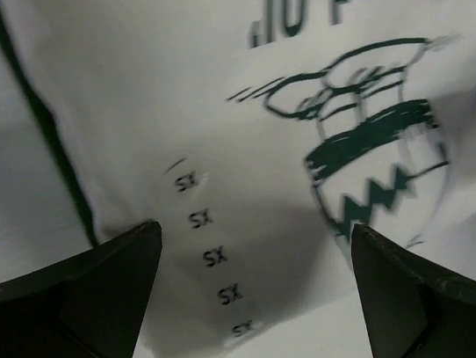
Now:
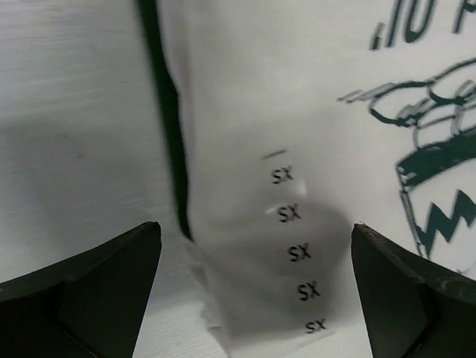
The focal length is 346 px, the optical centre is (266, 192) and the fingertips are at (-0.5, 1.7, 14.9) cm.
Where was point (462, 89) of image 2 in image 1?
[355, 77]
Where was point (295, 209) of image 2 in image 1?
[206, 214]
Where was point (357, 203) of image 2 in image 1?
[268, 201]
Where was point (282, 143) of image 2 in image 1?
[180, 150]
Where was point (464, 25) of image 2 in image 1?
[341, 14]
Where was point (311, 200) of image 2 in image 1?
[221, 202]
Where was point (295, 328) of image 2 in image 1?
[222, 333]
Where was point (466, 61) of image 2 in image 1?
[357, 49]
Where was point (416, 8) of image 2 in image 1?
[288, 3]
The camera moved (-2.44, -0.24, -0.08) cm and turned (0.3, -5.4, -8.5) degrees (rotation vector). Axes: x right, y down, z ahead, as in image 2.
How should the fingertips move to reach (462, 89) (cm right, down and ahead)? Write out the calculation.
Match in image 1: (355, 77)
Lens distortion: small
Without the rotation = (355, 77) rotated by (-0.3, 5.4, 8.5) degrees = (407, 93)
Parallax in x = 407 - 462 = -55 px
Pixels from centre = 407 - 266 = 141 px
Depth = (focal length · move right - pixels from centre · move ahead) / parallax = (346 · (-2.44) - 141 · (-0.08)) / (-55) = (-844.24 - (-11.28)) / (-55) = -832.96 / (-55) = 15.1 cm
Right of the camera ≈ 8.7 cm
Down from the camera ≈ -4.6 cm
From the fingertips = (right, down, depth) - fingertips = (8.7, -4.6, 15.1) - (-0.5, 1.7, 14.9) = (9.2, -6.3, 0.2) cm
Between the fingers? no
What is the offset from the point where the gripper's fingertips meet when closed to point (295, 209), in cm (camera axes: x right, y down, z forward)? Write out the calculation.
Match in image 1: (206, 214)
Lens distortion: small
Without the rotation = (206, 214) rotated by (-0.3, 5.4, 8.5) degrees = (236, 209)
Parallax in x = 236 - 295 = -59 px
Pixels from centre = 236 - 266 = -30 px
Depth = (focal length · move right - pixels from centre · move ahead) / parallax = (346 · (-2.44) - (-30) · (-0.08)) / (-59) = (-844.24 - 2.4) / (-59) = -846.64 / (-59) = 14.3 cm
Right of the camera = (x - centre x) · depth / focal length = (295 - 266) · 14.3 / 346 = 1.2 cm
Down from the camera = (y - centre y) · depth / focal length = (209 - 192) · 14.3 / 346 = 0.7 cm
From the fingertips = (right, down, depth) - fingertips = (1.2, 0.7, 14.3) - (-0.5, 1.7, 14.9) = (1.7, -1.0, -0.6) cm
Between the fingers? maybe
